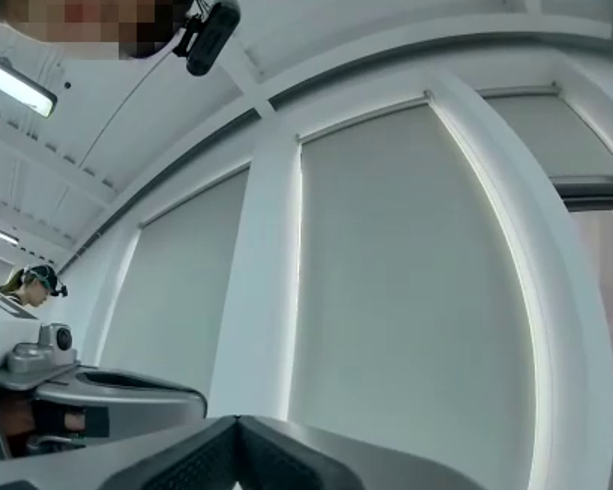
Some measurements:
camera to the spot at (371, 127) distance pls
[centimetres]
111.2
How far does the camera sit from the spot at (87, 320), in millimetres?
1281
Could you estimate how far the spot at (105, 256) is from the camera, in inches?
65.7
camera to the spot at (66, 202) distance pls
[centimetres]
171.5
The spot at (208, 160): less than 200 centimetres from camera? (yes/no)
yes
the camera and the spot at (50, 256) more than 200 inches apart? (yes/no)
no
